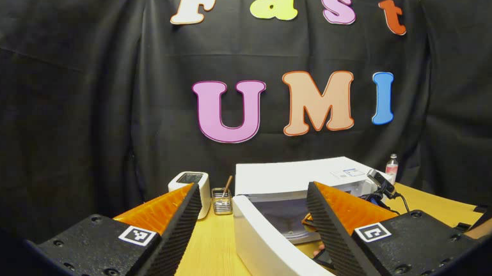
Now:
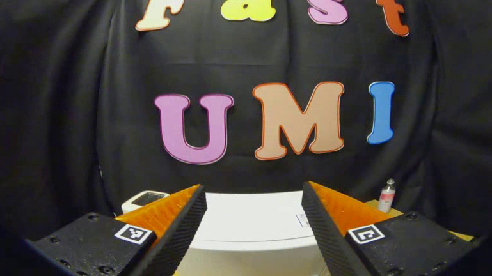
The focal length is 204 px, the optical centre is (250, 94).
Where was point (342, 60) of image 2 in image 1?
[351, 53]
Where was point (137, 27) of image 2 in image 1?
[171, 20]
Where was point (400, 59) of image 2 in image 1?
[398, 54]
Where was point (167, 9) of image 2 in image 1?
[200, 6]
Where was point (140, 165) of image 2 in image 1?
[174, 147]
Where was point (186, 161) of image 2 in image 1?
[221, 141]
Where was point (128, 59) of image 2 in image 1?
[163, 50]
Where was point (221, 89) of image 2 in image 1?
[254, 76]
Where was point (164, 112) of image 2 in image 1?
[201, 97]
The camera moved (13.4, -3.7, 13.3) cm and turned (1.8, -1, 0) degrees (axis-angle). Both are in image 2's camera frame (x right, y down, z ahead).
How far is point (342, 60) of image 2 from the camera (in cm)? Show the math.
Match in image 1: (351, 53)
Lens distortion: too large to triangulate
Depth by eye ≈ 74.5 cm
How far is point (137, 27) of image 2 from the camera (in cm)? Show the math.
Match in image 1: (171, 20)
Lens distortion: too large to triangulate
Depth by eye ≈ 75.5 cm
